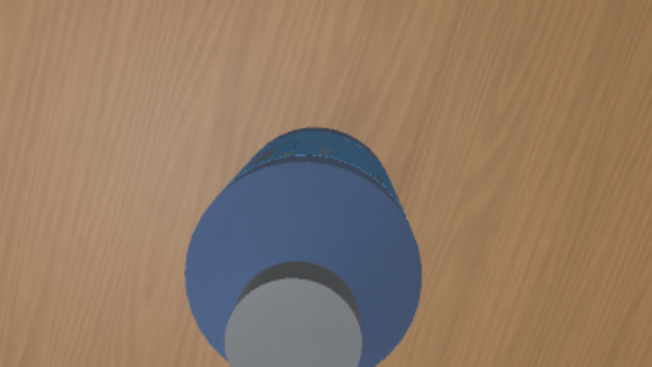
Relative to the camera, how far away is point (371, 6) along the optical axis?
0.283 metres

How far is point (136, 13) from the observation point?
285 mm

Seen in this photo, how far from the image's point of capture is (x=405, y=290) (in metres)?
0.186

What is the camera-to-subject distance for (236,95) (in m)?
0.290

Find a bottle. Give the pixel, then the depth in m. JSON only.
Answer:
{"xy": [299, 299], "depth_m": 0.147}

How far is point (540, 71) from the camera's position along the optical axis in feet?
0.939

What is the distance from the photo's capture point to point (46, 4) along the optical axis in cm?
28.5

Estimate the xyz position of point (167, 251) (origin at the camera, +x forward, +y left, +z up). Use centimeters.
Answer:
(30.2, 6.9, -3.0)

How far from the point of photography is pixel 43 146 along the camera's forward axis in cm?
29.5

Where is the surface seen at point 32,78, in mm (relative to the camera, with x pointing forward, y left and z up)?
(291, 122, 44)

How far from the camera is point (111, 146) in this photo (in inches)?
11.61
